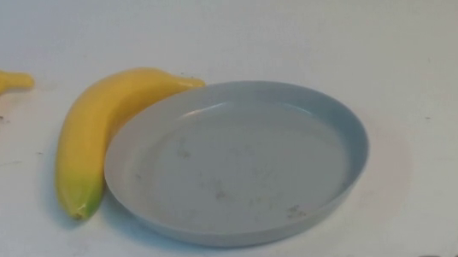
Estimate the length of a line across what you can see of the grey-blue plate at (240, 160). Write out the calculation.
Real size ~ 17.9 cm
Edge pixels: (106, 178), (368, 150)
Apparent size = sqrt((368 - 106)**2 + (178 - 150)**2) = 263 px
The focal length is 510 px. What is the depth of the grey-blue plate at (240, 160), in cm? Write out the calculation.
Distance from the camera = focal length * real size / apparent size = 510 * 17.9 / 263 = 34.7 cm
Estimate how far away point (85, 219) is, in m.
0.33
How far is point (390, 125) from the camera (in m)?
0.41
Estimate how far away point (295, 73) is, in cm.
47.8
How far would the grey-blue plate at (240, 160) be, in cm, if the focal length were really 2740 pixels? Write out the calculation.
Distance from the camera = focal length * real size / apparent size = 2740 * 17.9 / 263 = 186.5 cm
